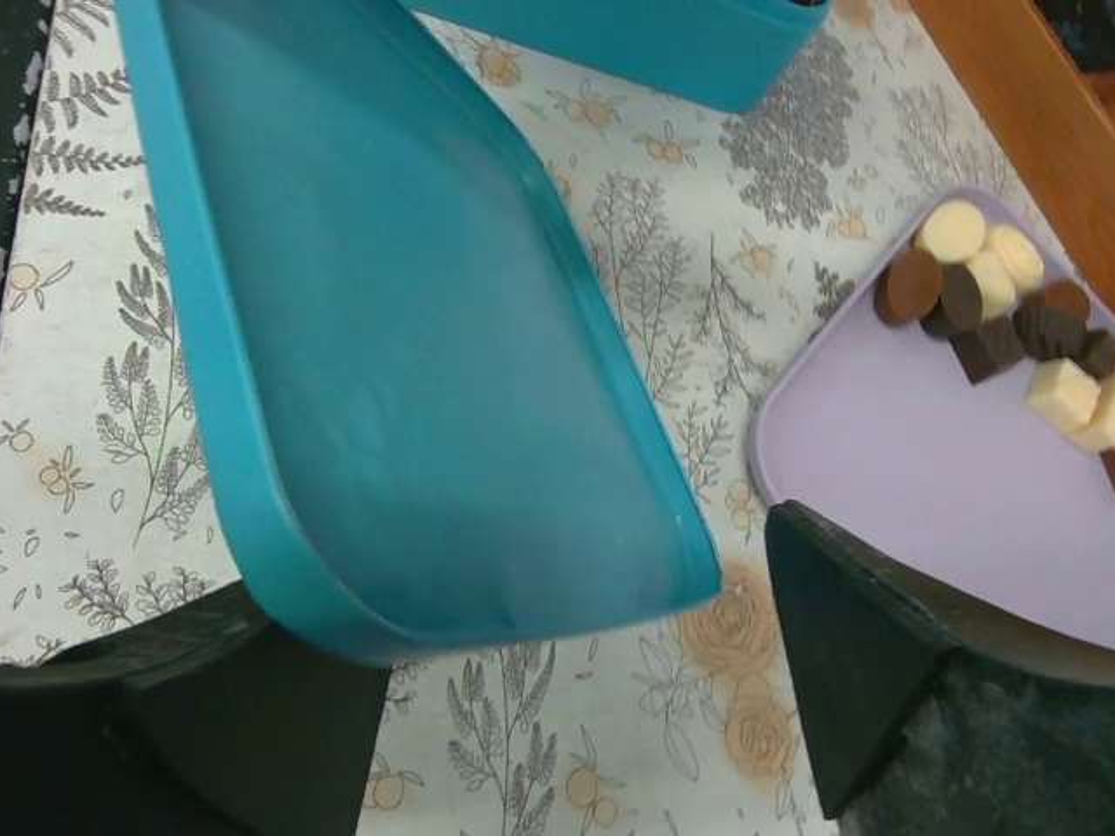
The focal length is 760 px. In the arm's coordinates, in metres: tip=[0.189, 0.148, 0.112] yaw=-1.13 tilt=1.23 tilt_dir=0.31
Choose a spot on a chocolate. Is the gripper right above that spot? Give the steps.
Chocolate: pixel (988, 347)
Spot straight below the gripper: (574, 527)
Error right in the image ≈ 0.220 m
Error up in the image ≈ 0.111 m
Image right, in the arm's axes = (cos(yaw), sin(yaw)) = (cos(-1.13), sin(-1.13)) = (0.427, -0.904)
Image up, in the arm's axes = (-sin(yaw), cos(yaw)) = (0.904, 0.427)
Move = error right * image right + error up * image up = 0.220 * (0.427, -0.904) + 0.111 * (0.904, 0.427) = (0.194, -0.151) m
New position = tip + move = (0.189, 0.148) + (0.194, -0.151) = (0.383, -0.003) m
Distance to move = sqrt(0.194^2 + (-0.151)^2) = 0.246 m
Lined up (within 0.02 m)? 0.246 >= 0.02, so no
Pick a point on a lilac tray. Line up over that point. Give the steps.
Lilac tray: pixel (915, 453)
Spot straight below the gripper: (574, 527)
Error right in the image ≈ 0.184 m
Error up in the image ≈ 0.061 m
Image right, in the arm's axes = (cos(yaw), sin(yaw)) = (cos(-1.13), sin(-1.13)) = (0.427, -0.904)
Image up, in the arm's axes = (-sin(yaw), cos(yaw)) = (0.904, 0.427)
Move = error right * image right + error up * image up = 0.184 * (0.427, -0.904) + 0.061 * (0.904, 0.427) = (0.134, -0.140) m
New position = tip + move = (0.189, 0.148) + (0.134, -0.140) = (0.323, 0.008) m
Distance to move = sqrt(0.134^2 + (-0.140)^2) = 0.194 m
Lined up before moving (within 0.02 m)? 0.194 >= 0.02, so no
